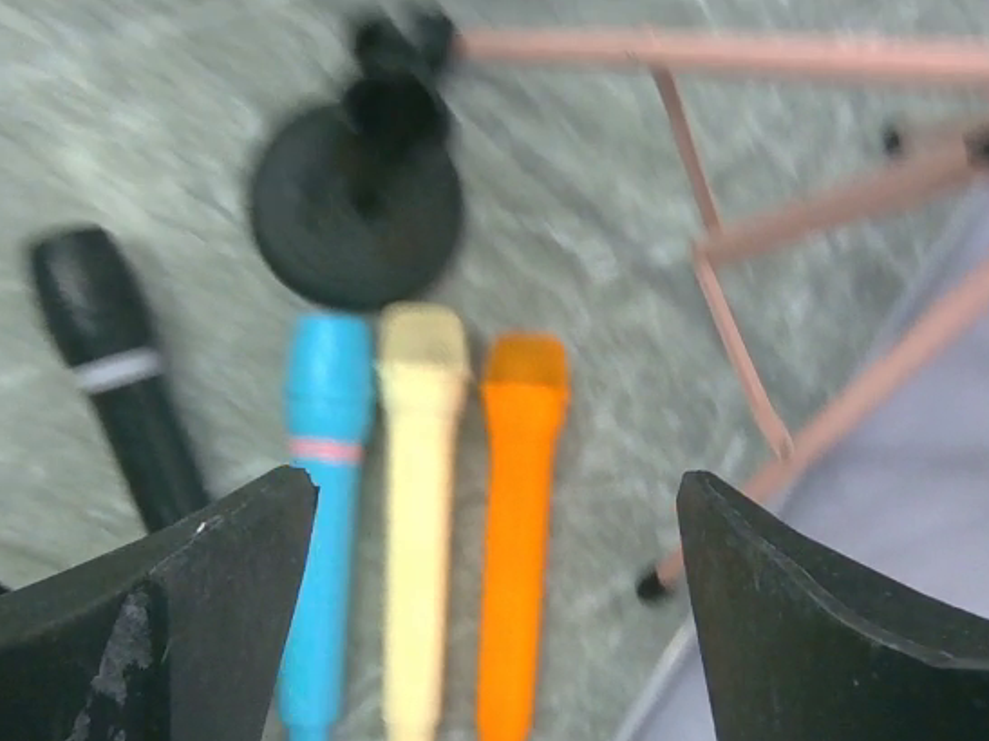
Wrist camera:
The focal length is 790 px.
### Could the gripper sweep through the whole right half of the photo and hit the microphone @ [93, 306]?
No.

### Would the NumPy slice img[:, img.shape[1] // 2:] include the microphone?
No.

